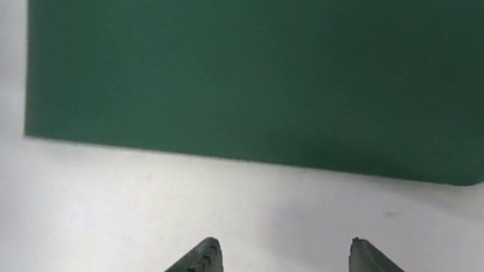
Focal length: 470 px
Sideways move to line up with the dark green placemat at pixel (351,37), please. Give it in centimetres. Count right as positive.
2.4
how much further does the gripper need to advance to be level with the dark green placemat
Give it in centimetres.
7.1
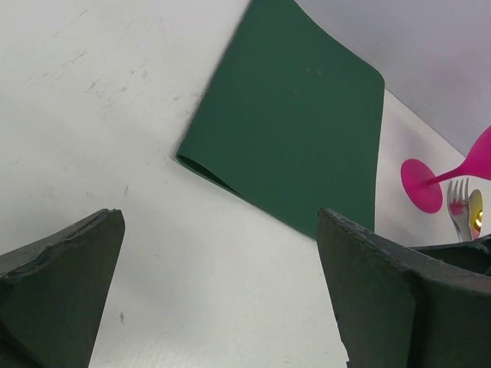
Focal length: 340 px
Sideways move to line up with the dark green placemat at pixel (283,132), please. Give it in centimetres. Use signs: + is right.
6.8
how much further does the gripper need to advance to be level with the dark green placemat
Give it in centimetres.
17.9
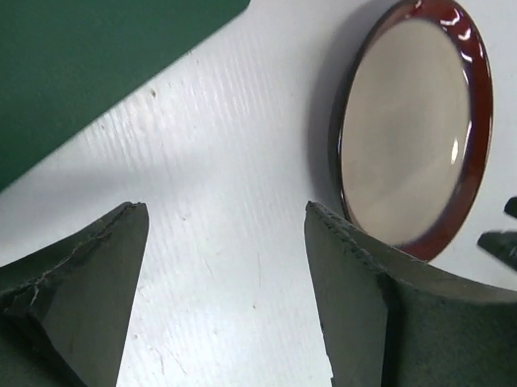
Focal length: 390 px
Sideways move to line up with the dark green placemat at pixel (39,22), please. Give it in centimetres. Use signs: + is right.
-7.2
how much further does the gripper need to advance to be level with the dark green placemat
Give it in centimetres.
5.5
